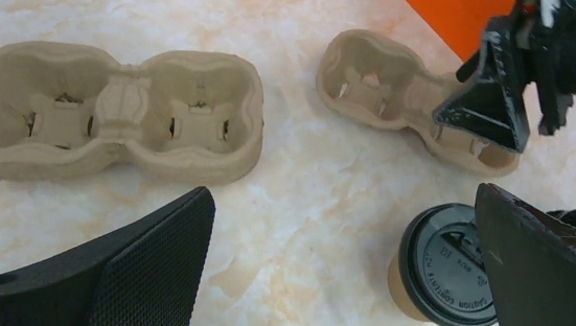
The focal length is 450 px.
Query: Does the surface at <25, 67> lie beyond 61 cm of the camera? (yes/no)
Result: no
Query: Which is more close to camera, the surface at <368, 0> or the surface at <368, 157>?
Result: the surface at <368, 157>
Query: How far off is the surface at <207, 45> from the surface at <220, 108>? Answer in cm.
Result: 10.5 cm
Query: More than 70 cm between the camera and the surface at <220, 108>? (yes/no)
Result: no
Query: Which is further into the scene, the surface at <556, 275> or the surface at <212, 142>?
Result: the surface at <212, 142>
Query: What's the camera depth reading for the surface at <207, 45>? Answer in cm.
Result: 47.7 cm
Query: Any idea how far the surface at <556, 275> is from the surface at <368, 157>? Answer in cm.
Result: 35.8 cm
